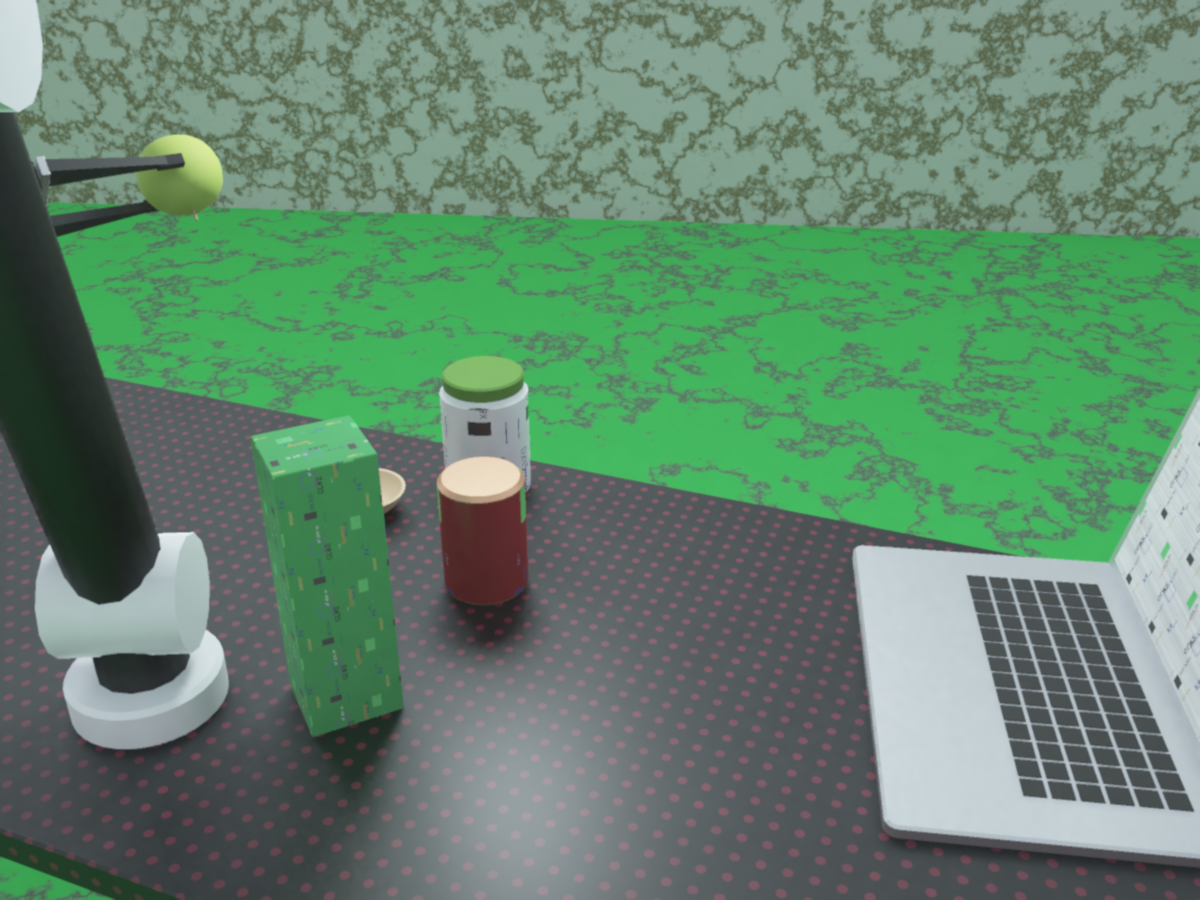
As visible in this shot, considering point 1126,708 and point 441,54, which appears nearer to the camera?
point 1126,708

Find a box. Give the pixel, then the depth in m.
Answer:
[330, 570], 0.799 m

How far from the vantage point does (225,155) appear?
4.233 metres

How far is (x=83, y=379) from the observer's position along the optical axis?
0.695 metres

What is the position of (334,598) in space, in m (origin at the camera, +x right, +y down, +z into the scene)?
(-0.186, 0.104, 0.811)

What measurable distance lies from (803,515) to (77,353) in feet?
2.244

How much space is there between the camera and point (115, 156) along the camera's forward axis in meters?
4.276

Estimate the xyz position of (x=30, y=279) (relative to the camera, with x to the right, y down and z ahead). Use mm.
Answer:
(-314, -94, 638)

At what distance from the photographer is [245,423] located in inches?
51.06

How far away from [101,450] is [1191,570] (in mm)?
791

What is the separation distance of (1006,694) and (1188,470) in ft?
0.798

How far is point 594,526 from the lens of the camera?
1110 mm

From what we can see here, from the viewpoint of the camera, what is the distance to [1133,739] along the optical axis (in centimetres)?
83.6

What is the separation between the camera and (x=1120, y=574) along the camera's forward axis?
1008 millimetres

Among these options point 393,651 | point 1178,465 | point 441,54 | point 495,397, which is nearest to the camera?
point 393,651

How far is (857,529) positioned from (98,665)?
67.0 cm

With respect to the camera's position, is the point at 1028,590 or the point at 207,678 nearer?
the point at 207,678

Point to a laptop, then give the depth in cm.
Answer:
(1045, 686), 88.6 cm

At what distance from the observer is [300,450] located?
780 millimetres
